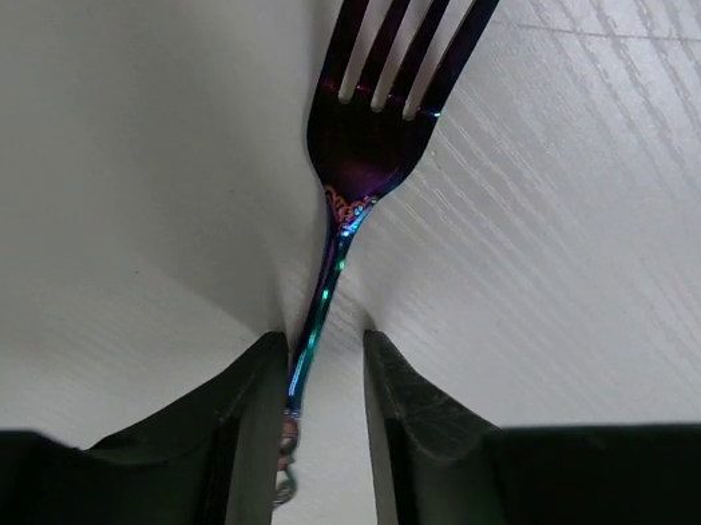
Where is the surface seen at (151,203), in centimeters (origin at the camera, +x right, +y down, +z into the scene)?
(-4.8, -1.4, 12.5)

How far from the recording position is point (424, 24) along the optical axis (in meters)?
0.103

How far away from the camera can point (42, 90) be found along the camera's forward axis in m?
0.110

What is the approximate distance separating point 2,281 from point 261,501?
94 mm

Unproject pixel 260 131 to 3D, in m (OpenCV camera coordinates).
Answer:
(-0.020, -0.029, 0.116)

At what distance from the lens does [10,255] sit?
132 millimetres

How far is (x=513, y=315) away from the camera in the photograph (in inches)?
5.77

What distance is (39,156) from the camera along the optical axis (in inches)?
4.63

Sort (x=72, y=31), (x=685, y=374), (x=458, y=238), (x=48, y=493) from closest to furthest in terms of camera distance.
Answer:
1. (x=48, y=493)
2. (x=72, y=31)
3. (x=458, y=238)
4. (x=685, y=374)

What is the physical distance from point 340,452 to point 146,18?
0.143 metres

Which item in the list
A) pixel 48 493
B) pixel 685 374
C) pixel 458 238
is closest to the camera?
pixel 48 493

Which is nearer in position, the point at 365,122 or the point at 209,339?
the point at 365,122

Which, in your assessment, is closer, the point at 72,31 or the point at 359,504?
the point at 72,31

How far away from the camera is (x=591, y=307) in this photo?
0.146 metres

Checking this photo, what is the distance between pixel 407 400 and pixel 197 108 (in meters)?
0.074

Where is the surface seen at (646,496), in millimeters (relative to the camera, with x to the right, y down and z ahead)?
(18, 14, 31)

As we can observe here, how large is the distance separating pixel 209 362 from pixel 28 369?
5.6 centimetres

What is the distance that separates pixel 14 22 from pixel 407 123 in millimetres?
80

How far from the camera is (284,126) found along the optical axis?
11.5 centimetres

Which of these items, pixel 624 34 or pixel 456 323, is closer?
pixel 624 34

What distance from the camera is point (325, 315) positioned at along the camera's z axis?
14.2 cm

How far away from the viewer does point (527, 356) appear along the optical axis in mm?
156

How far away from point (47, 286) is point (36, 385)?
0.137ft
